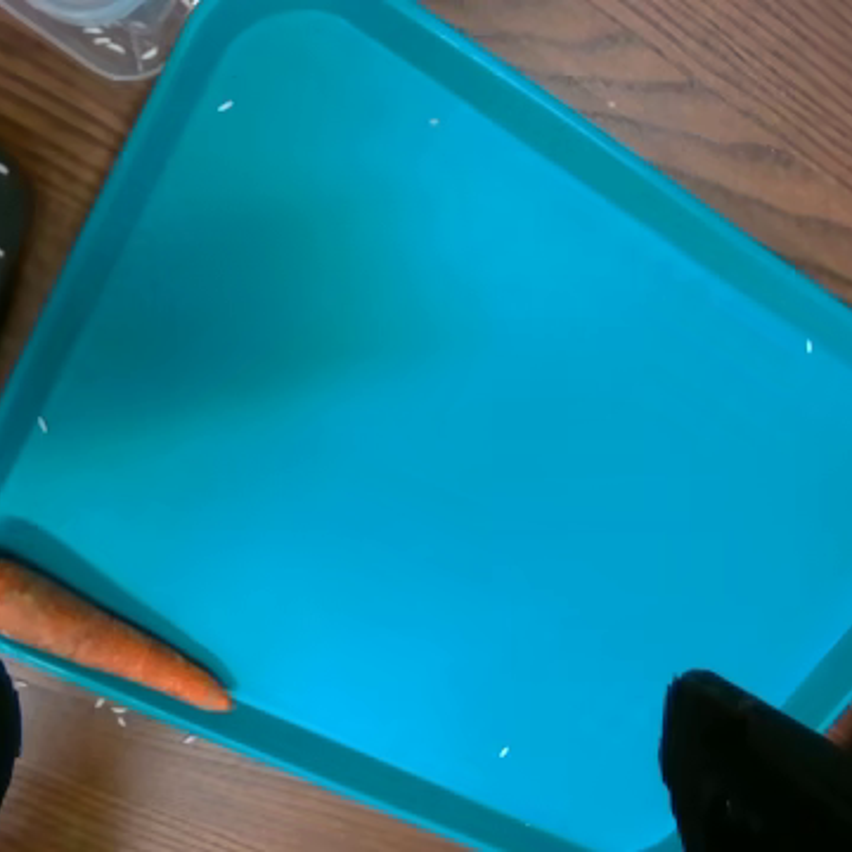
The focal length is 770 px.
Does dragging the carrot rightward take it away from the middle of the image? no
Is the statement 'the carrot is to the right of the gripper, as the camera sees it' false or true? false
